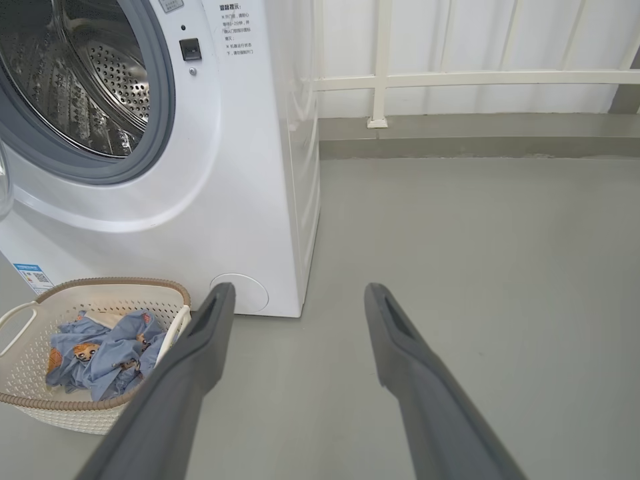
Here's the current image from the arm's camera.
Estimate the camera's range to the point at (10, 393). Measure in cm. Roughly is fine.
43cm or so.

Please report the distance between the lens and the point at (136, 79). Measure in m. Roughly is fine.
It's 0.64m away.

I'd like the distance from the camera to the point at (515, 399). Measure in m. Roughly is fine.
0.50m.

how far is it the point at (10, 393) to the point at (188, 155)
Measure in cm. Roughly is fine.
approx 43cm

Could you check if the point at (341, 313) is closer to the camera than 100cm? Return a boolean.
True

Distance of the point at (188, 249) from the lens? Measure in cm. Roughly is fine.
The depth is 52cm.

